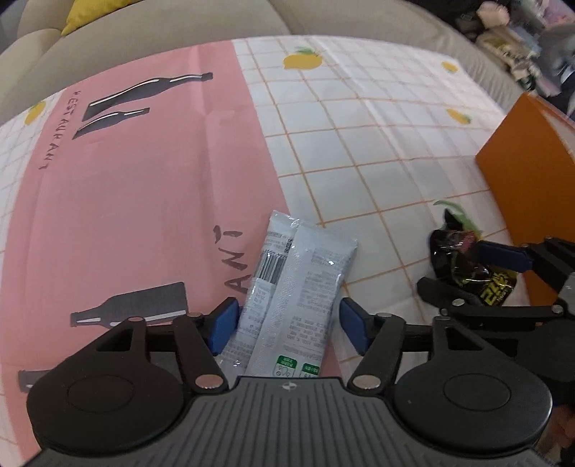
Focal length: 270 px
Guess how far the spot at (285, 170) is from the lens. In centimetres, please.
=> It's about 21.8 cm away.
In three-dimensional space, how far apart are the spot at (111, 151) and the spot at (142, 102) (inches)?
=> approx 3.1 in
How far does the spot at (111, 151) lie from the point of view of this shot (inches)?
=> The spot at (111, 151) sits about 8.4 in away.
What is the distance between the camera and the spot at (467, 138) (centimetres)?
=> Roughly 27.7 cm from the viewpoint.
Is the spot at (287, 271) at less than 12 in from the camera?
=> yes
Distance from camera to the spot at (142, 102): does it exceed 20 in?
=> no
